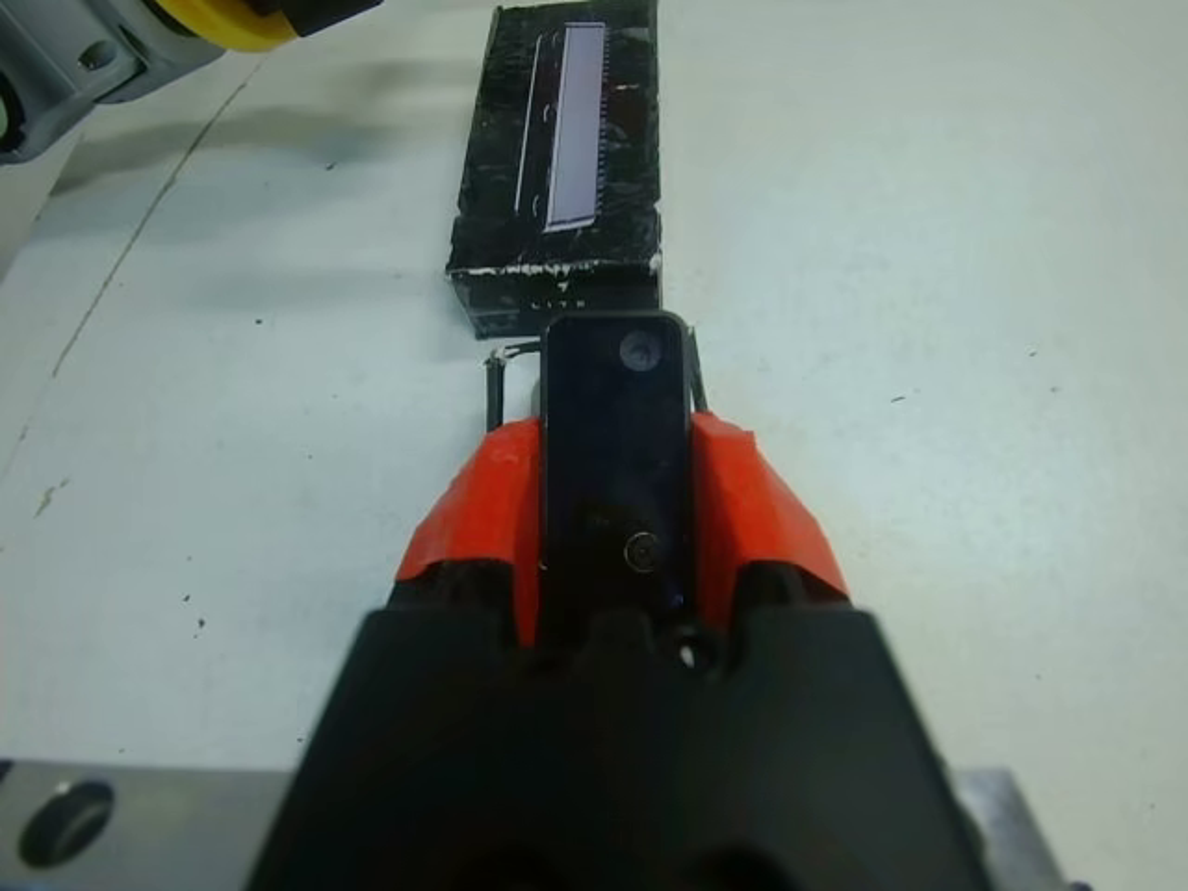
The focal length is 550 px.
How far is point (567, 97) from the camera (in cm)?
16.3
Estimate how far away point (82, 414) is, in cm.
16.8
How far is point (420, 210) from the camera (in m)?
0.19
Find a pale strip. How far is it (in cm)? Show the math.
Location: (578, 112)
Endpoints: (555, 125), (600, 128)
Size in the image = sqrt((600 - 555)**2 + (128 - 125)**2) = 45 px
Physical size ~ 1.3 cm
Distance from the camera = focal length * physical size / size in the image = 550 * 1.3 / 45 = 15.9 cm
